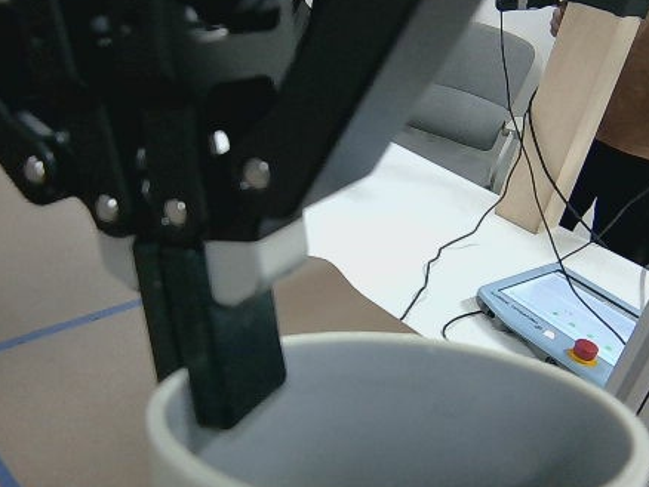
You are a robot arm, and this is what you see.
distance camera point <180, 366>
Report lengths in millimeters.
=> 159 mm.
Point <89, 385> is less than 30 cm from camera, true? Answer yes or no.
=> No.
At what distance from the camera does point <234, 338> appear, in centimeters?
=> 15 cm.
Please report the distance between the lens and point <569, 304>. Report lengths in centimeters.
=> 98 cm.
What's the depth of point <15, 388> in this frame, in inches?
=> 21 in.
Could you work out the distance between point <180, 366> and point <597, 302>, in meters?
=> 0.95 m.
